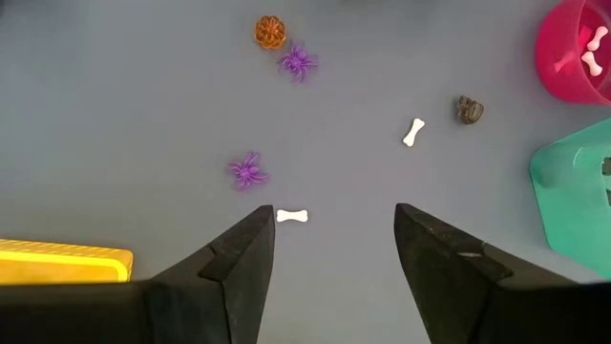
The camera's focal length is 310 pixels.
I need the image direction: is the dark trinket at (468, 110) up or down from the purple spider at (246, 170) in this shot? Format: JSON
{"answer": "up"}
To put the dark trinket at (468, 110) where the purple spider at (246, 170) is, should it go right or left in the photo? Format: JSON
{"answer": "left"}
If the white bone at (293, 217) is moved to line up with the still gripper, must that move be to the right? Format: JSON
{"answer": true}
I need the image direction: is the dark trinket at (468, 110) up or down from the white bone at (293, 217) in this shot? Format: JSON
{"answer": "up"}
